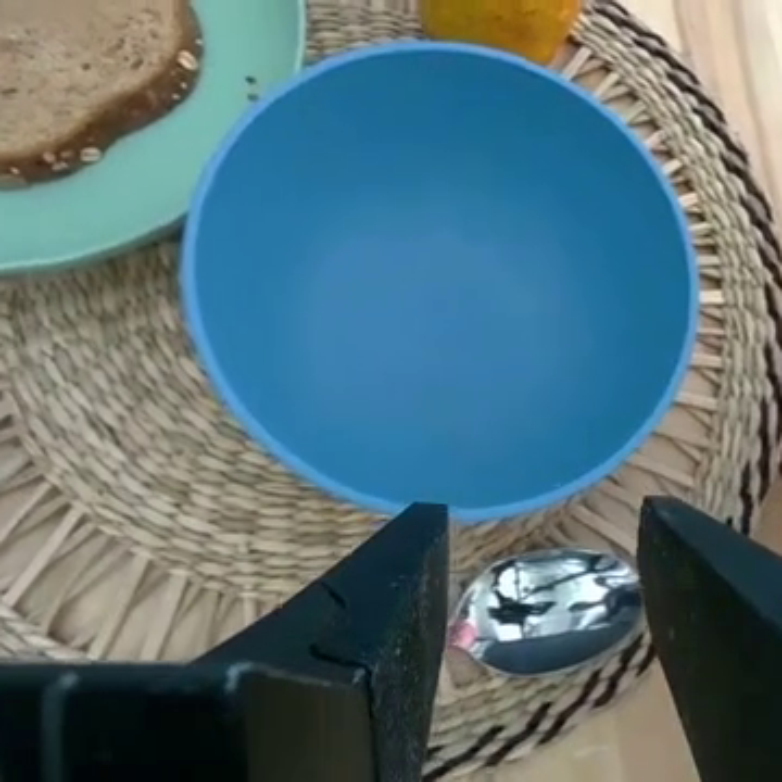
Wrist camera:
[request] Am I closer to the toast slice or to the shiny metal spoon?
[reply] shiny metal spoon
